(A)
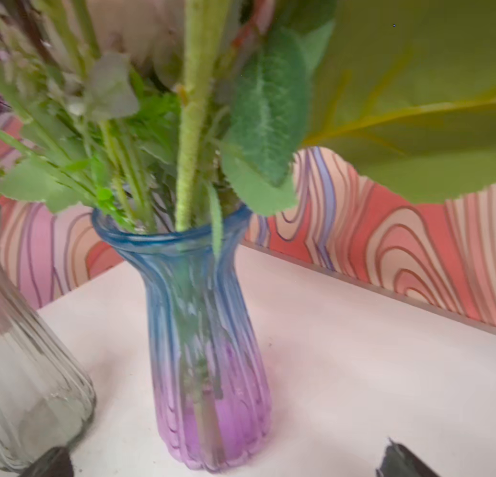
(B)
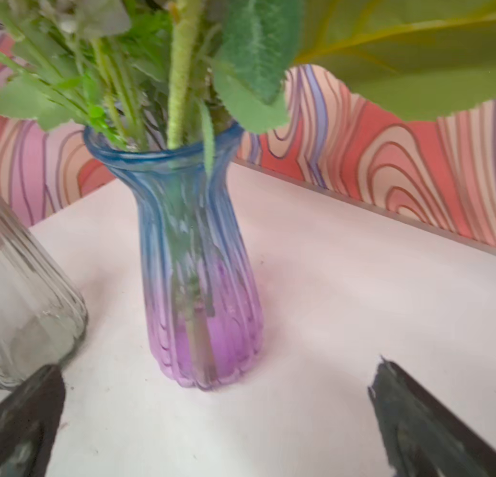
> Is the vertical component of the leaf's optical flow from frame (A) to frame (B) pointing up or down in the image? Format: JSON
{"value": "up"}
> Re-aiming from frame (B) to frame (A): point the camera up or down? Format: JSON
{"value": "up"}
